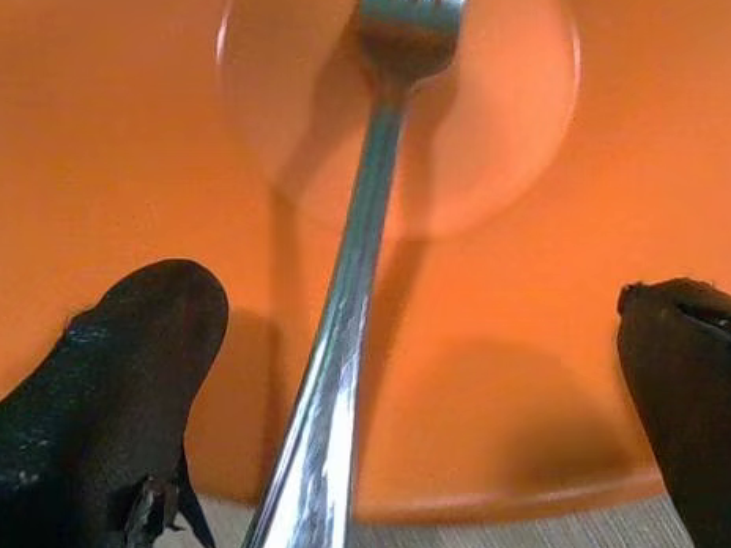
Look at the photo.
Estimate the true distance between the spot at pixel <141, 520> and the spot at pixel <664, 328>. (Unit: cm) 7.2 cm.
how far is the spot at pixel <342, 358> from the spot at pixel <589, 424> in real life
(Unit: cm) 4.4 cm.
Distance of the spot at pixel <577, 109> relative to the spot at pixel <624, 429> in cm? 8.3 cm.
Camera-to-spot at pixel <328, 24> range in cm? 15.6 cm.
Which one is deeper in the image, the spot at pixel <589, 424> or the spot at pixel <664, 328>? The spot at pixel <589, 424>.
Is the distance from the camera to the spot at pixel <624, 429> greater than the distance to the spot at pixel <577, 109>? No.
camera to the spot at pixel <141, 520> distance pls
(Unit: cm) 7.5 cm.
